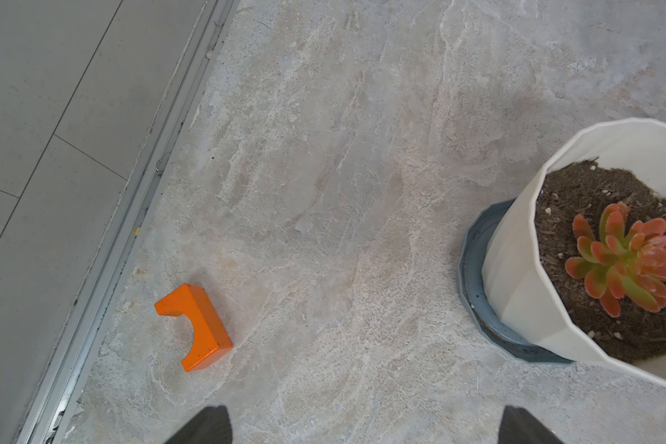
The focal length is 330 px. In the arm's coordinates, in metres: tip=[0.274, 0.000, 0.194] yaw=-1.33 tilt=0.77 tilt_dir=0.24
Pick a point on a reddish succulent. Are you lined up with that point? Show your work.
Reddish succulent: at (626, 264)
Going straight down, the gripper lands at: (365, 368)
Error right in the image: about 0.155 m
Error up in the image: about 0.061 m
Image right, in the arm's axes = (cos(yaw), sin(yaw)) = (cos(-1.33), sin(-1.33)) = (0.238, -0.971)
Image up, in the arm's axes = (-sin(yaw), cos(yaw)) = (0.971, 0.238)
Move = error right * image right + error up * image up = 0.155 * (0.238, -0.971) + 0.061 * (0.971, 0.238) = (0.096, -0.136) m
New position = tip + move = (0.274, 0.000) + (0.096, -0.136) = (0.370, -0.136) m
Distance to move = sqrt(0.096^2 + (-0.136)^2) = 0.166 m
Lined up (within 0.02 m)? 0.166 >= 0.02, so no
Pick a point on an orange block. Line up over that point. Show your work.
Orange block: at (188, 301)
Going straight down, the gripper lands at: (365, 368)
Error right in the image: about -0.143 m
Error up in the image: about 0.050 m
Image right, in the arm's axes = (cos(yaw), sin(yaw)) = (cos(-1.33), sin(-1.33)) = (0.238, -0.971)
Image up, in the arm's axes = (-sin(yaw), cos(yaw)) = (0.971, 0.238)
Move = error right * image right + error up * image up = -0.143 * (0.238, -0.971) + 0.050 * (0.971, 0.238) = (0.015, 0.151) m
New position = tip + move = (0.274, 0.000) + (0.015, 0.151) = (0.289, 0.151) m
Distance to move = sqrt(0.015^2 + 0.151^2) = 0.152 m
Already lined up (within 0.02 m)? 0.152 >= 0.02, so no
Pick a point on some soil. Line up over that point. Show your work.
Soil: at (584, 187)
Going straight down, the gripper lands at: (365, 368)
Error right in the image: about 0.152 m
Error up in the image: about 0.115 m
Image right, in the arm's axes = (cos(yaw), sin(yaw)) = (cos(-1.33), sin(-1.33)) = (0.238, -0.971)
Image up, in the arm's axes = (-sin(yaw), cos(yaw)) = (0.971, 0.238)
Move = error right * image right + error up * image up = 0.152 * (0.238, -0.971) + 0.115 * (0.971, 0.238) = (0.148, -0.120) m
New position = tip + move = (0.274, 0.000) + (0.148, -0.120) = (0.422, -0.120) m
Distance to move = sqrt(0.148^2 + (-0.120)^2) = 0.191 m
Already lined up (within 0.02 m)? 0.191 >= 0.02, so no
